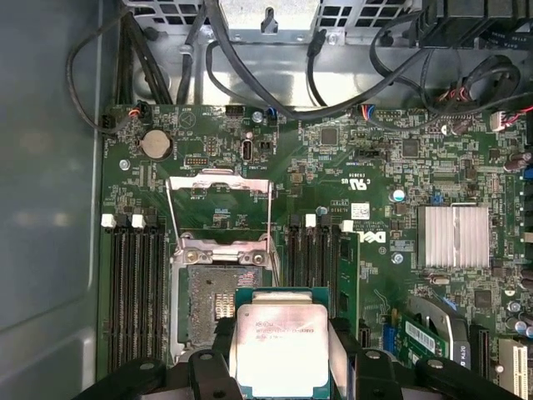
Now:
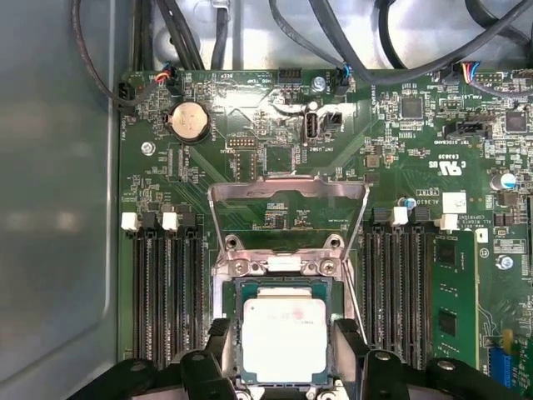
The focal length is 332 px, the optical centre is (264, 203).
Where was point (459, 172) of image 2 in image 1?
[364, 188]
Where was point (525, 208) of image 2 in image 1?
[415, 216]
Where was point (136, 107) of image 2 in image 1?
[116, 133]
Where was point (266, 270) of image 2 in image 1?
[211, 259]
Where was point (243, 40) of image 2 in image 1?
[203, 79]
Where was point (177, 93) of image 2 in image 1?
[148, 122]
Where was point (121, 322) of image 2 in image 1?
[100, 297]
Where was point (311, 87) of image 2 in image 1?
[251, 119]
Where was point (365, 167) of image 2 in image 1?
[291, 182]
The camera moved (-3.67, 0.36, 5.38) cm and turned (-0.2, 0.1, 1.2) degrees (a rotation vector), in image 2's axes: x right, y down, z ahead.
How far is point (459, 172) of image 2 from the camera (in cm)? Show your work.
Match in image 1: (364, 188)
Lens distortion: small
Without the rotation = (364, 188) rotated by (0.2, -0.1, -1.2) degrees = (363, 185)
Shift in x = 363 − 459 = -96 px
Pixels from centre = 363 − 264 = 99 px
Depth = (focal length × move right − pixels from centre × move ahead) ÷ shift = (332 × (-3.67) − 99 × 5.38) ÷ (-96) = (-1218.44 − 532.62) ÷ (-96) = -1751.06 ÷ (-96) = 18.2 cm
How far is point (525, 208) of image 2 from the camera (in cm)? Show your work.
Match in image 1: (415, 216)
Lens distortion: small
Without the rotation = (415, 216) rotated by (0.2, -0.1, -1.2) degrees = (415, 212)
Shift in x = 415 − 525 = -110 px
Pixels from centre = 415 − 264 = 151 px
Depth = (focal length × move right − pixels from centre × move ahead) ÷ shift = (332 × (-3.67) − 151 × 5.38) ÷ (-110) = (-1218.44 − 812.38) ÷ (-110) = -2030.82 ÷ (-110) = 18.5 cm
